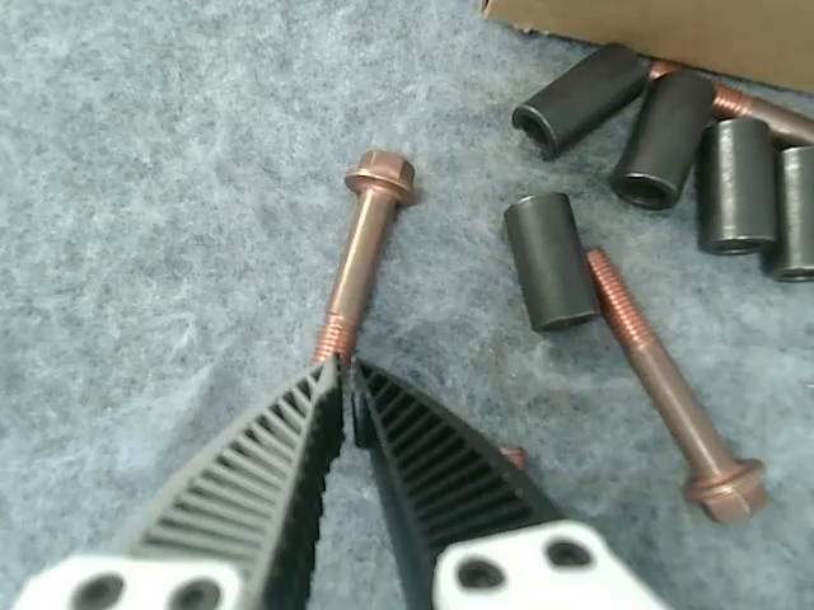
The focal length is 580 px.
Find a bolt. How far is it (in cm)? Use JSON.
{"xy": [360, 261], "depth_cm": 14.0}
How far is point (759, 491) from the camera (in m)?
0.132
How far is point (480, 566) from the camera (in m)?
0.073
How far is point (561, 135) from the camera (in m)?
0.145
